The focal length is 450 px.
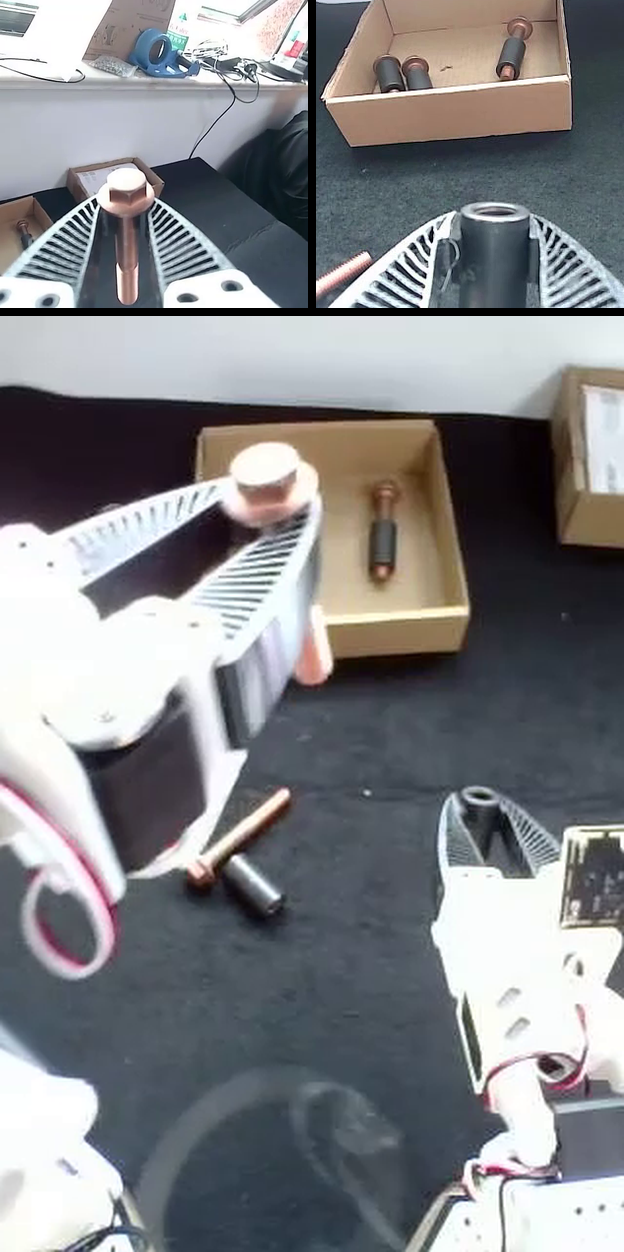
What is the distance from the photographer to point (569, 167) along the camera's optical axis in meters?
0.283

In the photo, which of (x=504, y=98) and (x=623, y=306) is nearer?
(x=623, y=306)

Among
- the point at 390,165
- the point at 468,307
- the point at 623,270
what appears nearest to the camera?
the point at 468,307

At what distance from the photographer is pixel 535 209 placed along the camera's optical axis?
0.264 m

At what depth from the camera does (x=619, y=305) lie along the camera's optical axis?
0.294ft

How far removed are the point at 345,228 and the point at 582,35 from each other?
252 mm

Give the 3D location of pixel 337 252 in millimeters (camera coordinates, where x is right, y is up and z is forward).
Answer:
(-75, -56, 262)

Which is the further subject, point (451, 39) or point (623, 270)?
point (451, 39)

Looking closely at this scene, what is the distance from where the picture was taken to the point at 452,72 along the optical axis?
0.374 metres

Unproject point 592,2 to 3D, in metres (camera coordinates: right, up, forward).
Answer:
(0.116, 0.145, 0.420)

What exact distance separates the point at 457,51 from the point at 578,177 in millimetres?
174

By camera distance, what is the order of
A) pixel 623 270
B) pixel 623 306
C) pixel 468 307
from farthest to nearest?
pixel 623 270 > pixel 468 307 > pixel 623 306

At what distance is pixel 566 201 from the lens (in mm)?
265

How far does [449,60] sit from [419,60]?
40 mm

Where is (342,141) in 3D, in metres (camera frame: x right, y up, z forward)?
(-0.092, 0.009, 0.335)

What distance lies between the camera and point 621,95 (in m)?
0.323

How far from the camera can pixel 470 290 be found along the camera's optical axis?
0.119 m

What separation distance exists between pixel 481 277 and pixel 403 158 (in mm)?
203

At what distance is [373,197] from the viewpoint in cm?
28.9

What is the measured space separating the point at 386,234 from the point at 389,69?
13.6 centimetres

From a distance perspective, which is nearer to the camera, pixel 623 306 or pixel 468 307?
pixel 623 306

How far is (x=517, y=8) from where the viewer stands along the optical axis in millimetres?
395

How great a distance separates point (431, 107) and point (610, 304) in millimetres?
207
